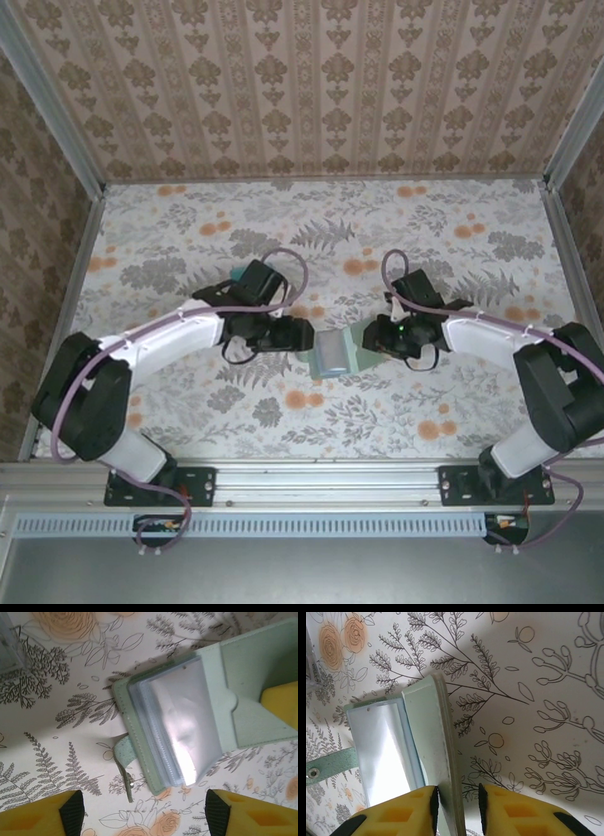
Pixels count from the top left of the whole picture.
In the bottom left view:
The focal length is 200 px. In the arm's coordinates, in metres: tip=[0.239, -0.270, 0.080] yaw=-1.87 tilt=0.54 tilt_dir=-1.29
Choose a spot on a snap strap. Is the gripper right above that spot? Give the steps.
Snap strap: at (124, 767)
Where the gripper would land: (105, 759)
Offset right in the image ≈ 0.014 m
Offset up in the image ≈ -0.007 m
Image right, in the arm's axes = (cos(yaw), sin(yaw)) = (cos(-1.87), sin(-1.87)) = (-0.295, -0.956)
Image up, in the arm's axes = (-sin(yaw), cos(yaw)) = (0.956, -0.295)
Move = offset right × image right + offset up × image up = 0.014 × (-0.295, -0.956) + (-0.007) × (0.956, -0.295) = (-0.011, -0.011) m
Goal = tip + move = (0.239, -0.270) + (-0.011, -0.011) = (0.228, -0.281) m
Distance to move = √((-0.011)² + (-0.011)²) = 0.016 m
Lined up (within 0.02 m)? 0.016 < 0.02, so yes
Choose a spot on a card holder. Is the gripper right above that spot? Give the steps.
Card holder: at (179, 716)
Where the gripper would land: (105, 759)
Offset right in the image ≈ 0.053 m
Offset up in the image ≈ 0.032 m
Image right, in the arm's axes = (cos(yaw), sin(yaw)) = (cos(-1.87), sin(-1.87)) = (-0.295, -0.956)
Image up, in the arm's axes = (-sin(yaw), cos(yaw)) = (0.956, -0.295)
Move = offset right × image right + offset up × image up = 0.053 × (-0.295, -0.956) + 0.032 × (0.956, -0.295) = (0.015, -0.060) m
Goal = tip + move = (0.239, -0.270) + (0.015, -0.060) = (0.254, -0.330) m
Distance to move = √(0.015² + (-0.060)²) = 0.062 m
Lined up (within 0.02 m)? 0.062 ≥ 0.02, so no
